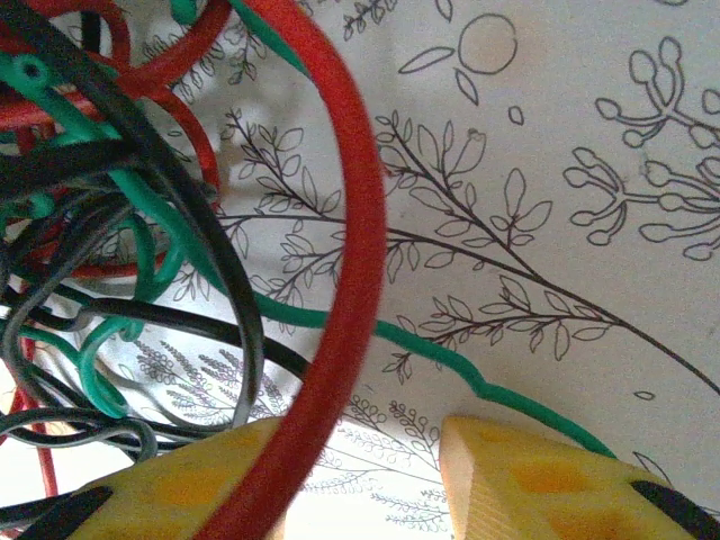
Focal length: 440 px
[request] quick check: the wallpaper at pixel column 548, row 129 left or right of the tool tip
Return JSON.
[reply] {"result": "right"}
